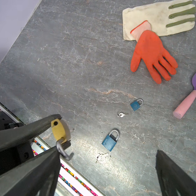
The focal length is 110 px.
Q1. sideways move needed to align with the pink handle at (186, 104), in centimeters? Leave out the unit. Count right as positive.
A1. 23.5

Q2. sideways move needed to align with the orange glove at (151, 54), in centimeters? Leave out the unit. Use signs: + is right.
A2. 15.2

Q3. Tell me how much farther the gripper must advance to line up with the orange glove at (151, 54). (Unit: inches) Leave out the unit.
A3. 12.9

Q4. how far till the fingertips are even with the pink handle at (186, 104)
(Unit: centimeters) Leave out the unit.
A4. 21.2

